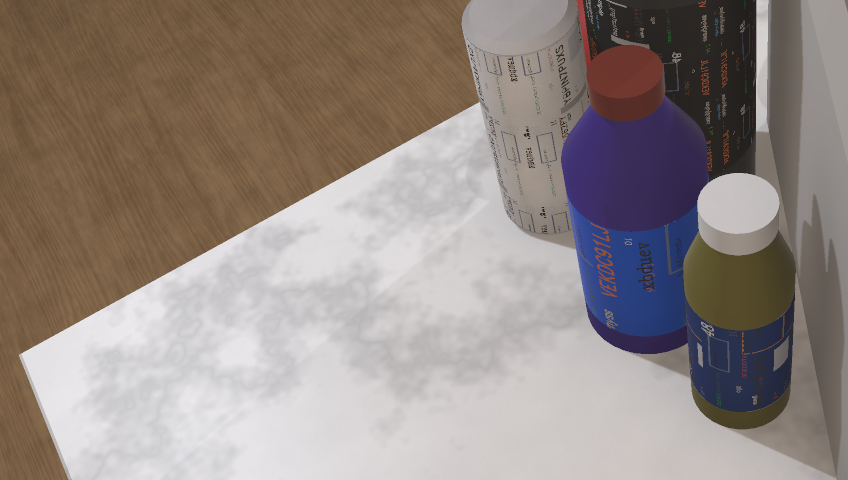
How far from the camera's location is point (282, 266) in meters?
0.668

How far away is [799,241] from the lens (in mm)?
574

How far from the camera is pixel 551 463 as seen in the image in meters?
0.561

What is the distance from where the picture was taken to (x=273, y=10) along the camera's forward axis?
2.064 meters

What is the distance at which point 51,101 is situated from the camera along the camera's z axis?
2.032 metres

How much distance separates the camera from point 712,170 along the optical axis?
59.2 cm

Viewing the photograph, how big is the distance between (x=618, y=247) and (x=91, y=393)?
0.288 metres

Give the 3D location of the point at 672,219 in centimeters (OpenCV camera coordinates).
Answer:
(10.3, -0.9, 51.4)

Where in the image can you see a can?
(529, 100)

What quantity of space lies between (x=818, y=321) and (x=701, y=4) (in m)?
0.146

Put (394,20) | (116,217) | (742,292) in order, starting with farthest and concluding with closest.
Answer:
(394,20) → (116,217) → (742,292)

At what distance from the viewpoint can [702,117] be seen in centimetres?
56.3

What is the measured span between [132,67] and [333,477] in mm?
1580

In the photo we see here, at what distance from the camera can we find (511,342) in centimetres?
60.7

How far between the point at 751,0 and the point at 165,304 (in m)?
0.340

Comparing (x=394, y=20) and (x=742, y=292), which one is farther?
(x=394, y=20)

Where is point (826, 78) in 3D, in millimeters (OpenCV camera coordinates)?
(145, -58, 446)
